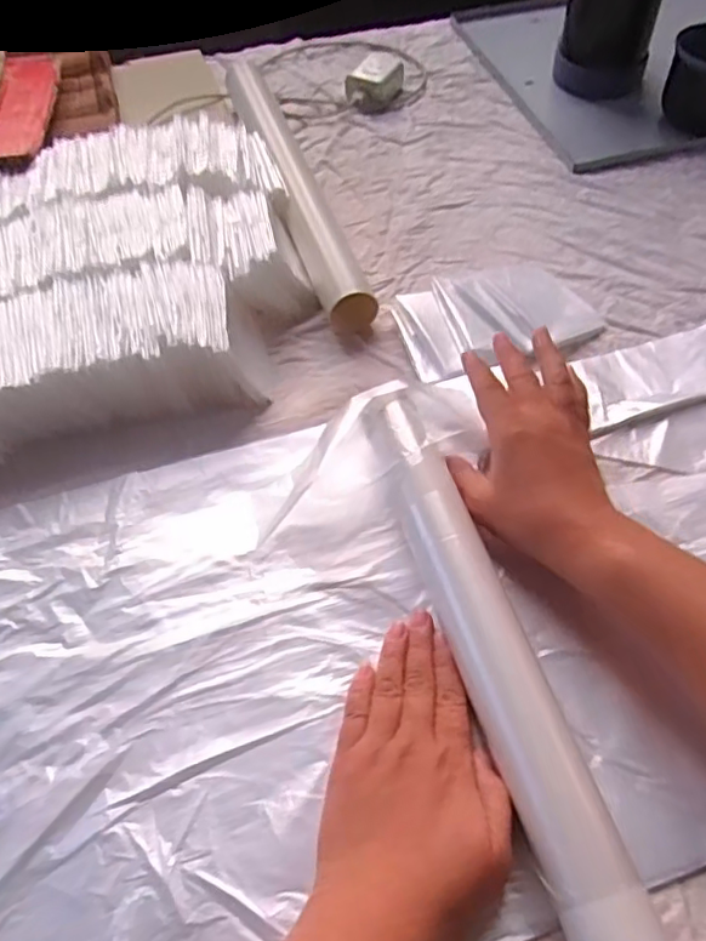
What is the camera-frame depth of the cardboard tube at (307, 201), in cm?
62.3
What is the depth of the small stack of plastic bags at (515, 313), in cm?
53.0
